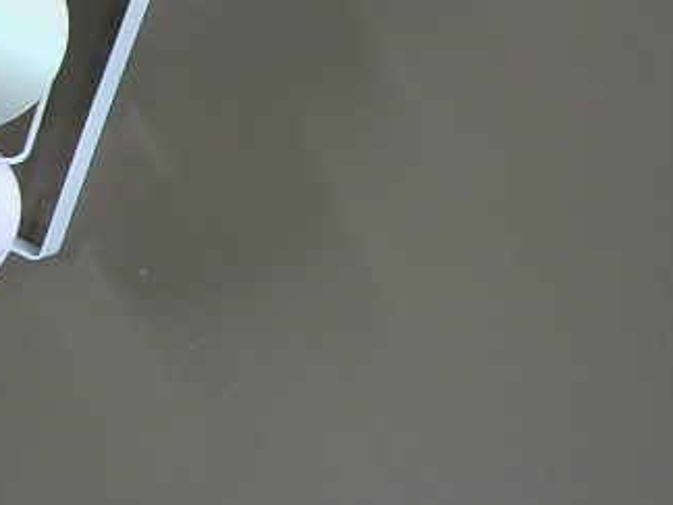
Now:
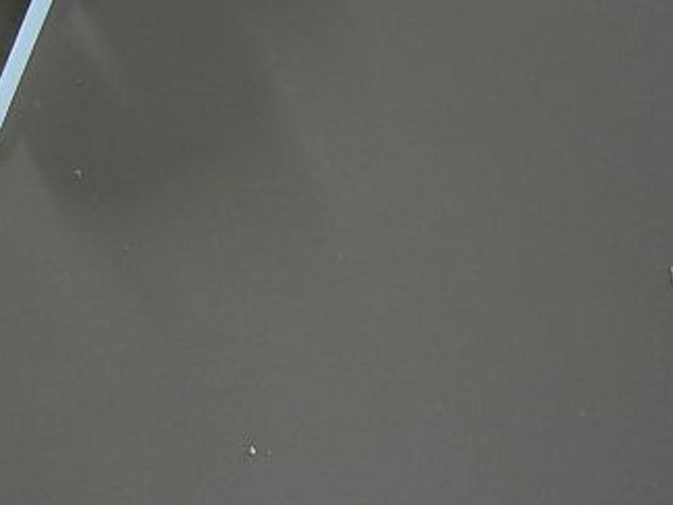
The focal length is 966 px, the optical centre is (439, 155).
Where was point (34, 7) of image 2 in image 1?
[93, 114]
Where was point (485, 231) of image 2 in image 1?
[545, 326]
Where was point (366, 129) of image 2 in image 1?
[423, 227]
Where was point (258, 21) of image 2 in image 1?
[313, 122]
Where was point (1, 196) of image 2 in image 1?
[69, 296]
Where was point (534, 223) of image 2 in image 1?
[595, 318]
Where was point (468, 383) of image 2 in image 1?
[533, 475]
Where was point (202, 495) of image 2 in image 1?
out of view
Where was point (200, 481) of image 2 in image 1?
out of view
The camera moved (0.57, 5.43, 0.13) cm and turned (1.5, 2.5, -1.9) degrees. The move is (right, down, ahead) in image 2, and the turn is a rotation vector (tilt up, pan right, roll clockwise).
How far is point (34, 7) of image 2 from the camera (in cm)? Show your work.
Match in image 1: (93, 114)
Lens distortion: small
With the camera's turn undone = (93, 114) rotated by (-1.5, -2.5, 1.9) degrees = (46, 127)
Disparity in y = 127 - 7 = 120 px
Pixels from centre = 127 - 155 = -28 px
Depth = (focal length * move down - pixels from centre * move ahead) / disparity = (966 * 5.43 - (-28) * 0.13) / 120 = (5245.38 - (-3.64)) / 120 = 5249.02 / 120 = 43.7 cm
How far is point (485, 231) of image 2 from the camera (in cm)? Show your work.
Match in image 1: (545, 326)
Lens distortion: small
With the camera's turn undone = (545, 326) rotated by (-1.5, -2.5, 1.9) degrees = (497, 354)
Disparity in y = 354 - 231 = 123 px
Pixels from centre = 354 - 155 = 199 px
Depth = (focal length * move down - pixels from centre * move ahead) / disparity = (966 * 5.43 - 199 * 0.13) / 123 = (5245.38 - 25.87) / 123 = 5219.51 / 123 = 42.4 cm
